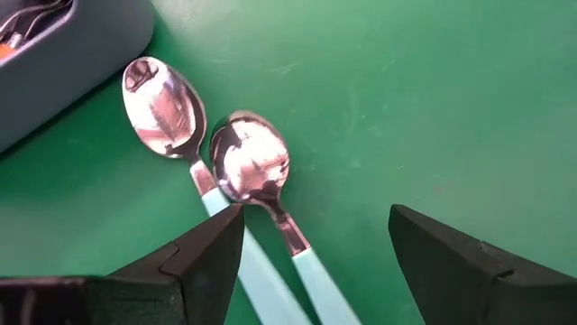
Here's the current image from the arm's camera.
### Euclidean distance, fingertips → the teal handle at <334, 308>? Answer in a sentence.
Measured at the fingertips, my distance to the teal handle at <334, 308> is 45 millimetres.

